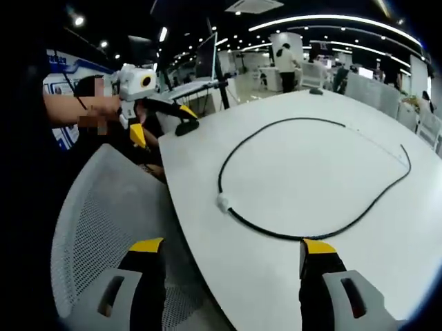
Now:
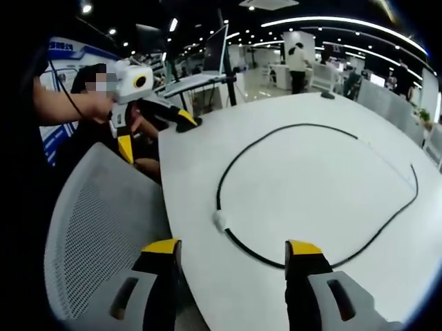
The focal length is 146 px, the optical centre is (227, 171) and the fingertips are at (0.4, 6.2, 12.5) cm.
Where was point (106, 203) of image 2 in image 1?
[115, 202]
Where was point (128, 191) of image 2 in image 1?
[134, 190]
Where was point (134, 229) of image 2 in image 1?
[142, 224]
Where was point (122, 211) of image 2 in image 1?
[131, 207]
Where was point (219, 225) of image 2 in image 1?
[222, 207]
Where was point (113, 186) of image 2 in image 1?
[120, 185]
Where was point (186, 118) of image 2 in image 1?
[188, 113]
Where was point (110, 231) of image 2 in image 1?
[119, 225]
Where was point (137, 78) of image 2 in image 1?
[143, 79]
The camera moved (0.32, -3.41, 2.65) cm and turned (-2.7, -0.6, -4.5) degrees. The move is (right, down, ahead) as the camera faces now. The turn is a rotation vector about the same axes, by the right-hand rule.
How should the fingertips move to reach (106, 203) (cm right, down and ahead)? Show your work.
Match in image 1: (115, 202)
Lens distortion: too large to triangulate
Depth: about 18.2 cm
Right of the camera: about -20.6 cm
Down from the camera: about 5.6 cm
From the fingertips = (right, down, depth) - fingertips = (-20.6, 5.6, 18.2) - (0.4, 6.2, 12.5) = (-21.0, -0.6, 5.7) cm
Would the fingertips close on that exact spot? no
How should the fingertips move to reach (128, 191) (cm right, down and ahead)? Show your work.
Match in image 1: (134, 190)
Lens distortion: too large to triangulate
Depth: about 24.2 cm
Right of the camera: about -19.8 cm
Down from the camera: about 4.1 cm
From the fingertips = (right, down, depth) - fingertips = (-19.8, 4.1, 24.2) - (0.4, 6.2, 12.5) = (-20.2, -2.1, 11.7) cm
Would the fingertips close on that exact spot? no
